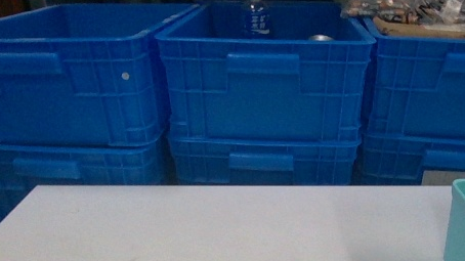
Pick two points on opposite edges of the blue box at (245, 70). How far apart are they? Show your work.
Physical span ≈ 28.8 cm
Edges: (167, 70), (364, 72)
Span in pixels = √((364 - 167)² + (72 - 70)²) = 197 px
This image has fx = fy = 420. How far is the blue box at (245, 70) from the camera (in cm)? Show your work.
Depth = focal length × physical span / span in pixels = 420 × 28.8 / 197 = 61.4 cm
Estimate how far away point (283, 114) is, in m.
0.633
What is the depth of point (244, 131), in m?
0.650
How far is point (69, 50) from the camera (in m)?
0.548
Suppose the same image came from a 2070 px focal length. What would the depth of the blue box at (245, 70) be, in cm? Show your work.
Depth = focal length × physical span / span in pixels = 2070 × 28.8 / 197 = 302.6 cm
